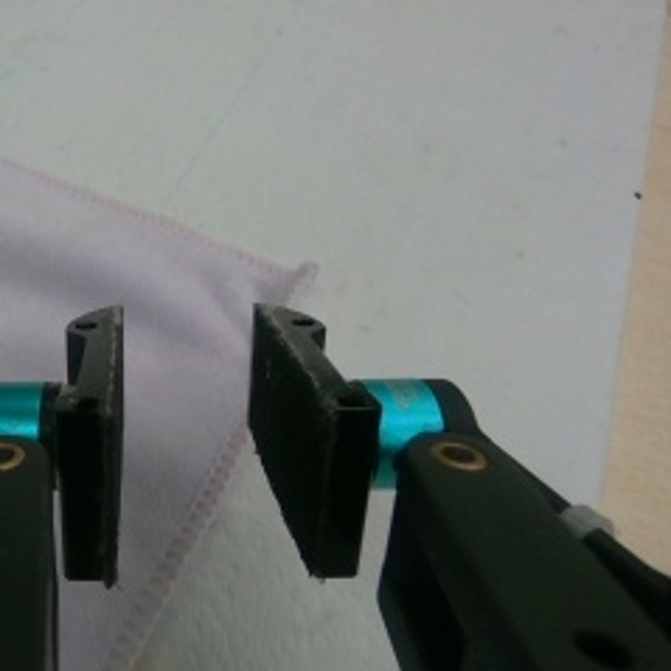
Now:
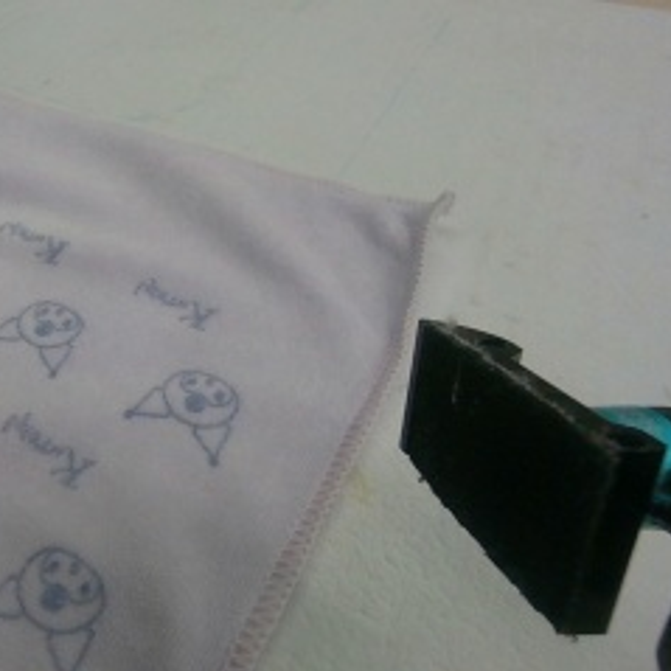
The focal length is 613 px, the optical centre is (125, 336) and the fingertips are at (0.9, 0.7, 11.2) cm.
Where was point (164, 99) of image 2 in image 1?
out of view
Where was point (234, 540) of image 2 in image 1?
out of view
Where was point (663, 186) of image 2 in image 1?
[542, 212]
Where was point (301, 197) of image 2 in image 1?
[132, 239]
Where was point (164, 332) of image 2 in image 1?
out of view
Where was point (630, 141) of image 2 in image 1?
[512, 147]
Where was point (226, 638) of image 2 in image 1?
out of view
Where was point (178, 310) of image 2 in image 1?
out of view
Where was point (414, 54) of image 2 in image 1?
[281, 14]
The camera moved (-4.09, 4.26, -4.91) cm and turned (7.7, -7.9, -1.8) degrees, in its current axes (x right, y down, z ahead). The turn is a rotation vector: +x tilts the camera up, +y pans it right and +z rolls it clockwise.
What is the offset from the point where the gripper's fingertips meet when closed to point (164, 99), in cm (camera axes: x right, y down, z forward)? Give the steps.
Same point in image 1: out of view, so can't triangulate
Depth ≈ 26.9 cm
Right of the camera = (x - centre x) · depth / focal length = (164 - 125) · 26.9 / 613 = 1.7 cm
Down from the camera = (y - centre y) · depth / focal length = (99 - 336) · 26.9 / 613 = -10.4 cm
Offset = (right, down, depth) - fingertips = (1.7, -10.4, 26.9) - (0.9, 0.7, 11.2) = (0.8, -11.1, 15.7) cm
Between the fingers? no
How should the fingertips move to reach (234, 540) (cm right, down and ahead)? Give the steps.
Same point in image 1: out of view, so can't triangulate
Depth ≈ 14.2 cm
Right of the camera = (x - centre x) · depth / focal length = (234 - 125) · 14.2 / 613 = 2.5 cm
Down from the camera = (y - centre y) · depth / focal length = (540 - 336) · 14.2 / 613 = 4.7 cm
Offset = (right, down, depth) - fingertips = (2.5, 4.7, 14.2) - (0.9, 0.7, 11.2) = (1.6, 4.0, 3.0) cm
Between the fingers? no
